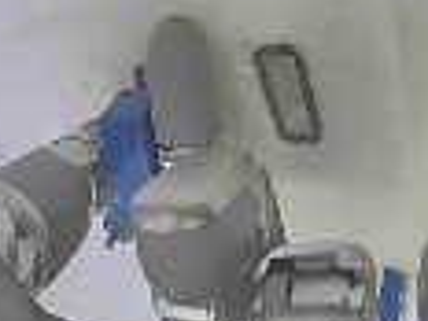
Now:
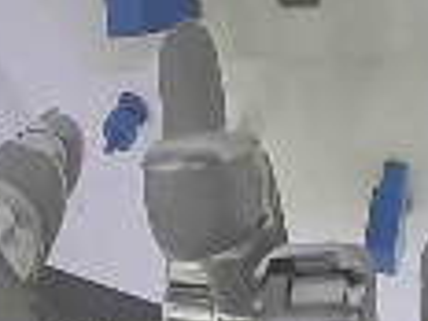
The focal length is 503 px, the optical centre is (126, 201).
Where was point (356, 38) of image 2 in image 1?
[356, 171]
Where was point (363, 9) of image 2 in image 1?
[364, 147]
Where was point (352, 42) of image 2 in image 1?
[352, 174]
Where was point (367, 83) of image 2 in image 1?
[367, 202]
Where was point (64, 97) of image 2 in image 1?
hidden
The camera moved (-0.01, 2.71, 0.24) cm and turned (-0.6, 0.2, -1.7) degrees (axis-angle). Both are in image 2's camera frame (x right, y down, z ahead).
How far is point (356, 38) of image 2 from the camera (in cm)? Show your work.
In image 1: (356, 171)
Lens distortion: too large to triangulate
Depth by eye ≈ 11.6 cm
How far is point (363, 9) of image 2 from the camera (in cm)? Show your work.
In image 1: (364, 147)
Lens distortion: too large to triangulate
Depth by eye ≈ 11.0 cm
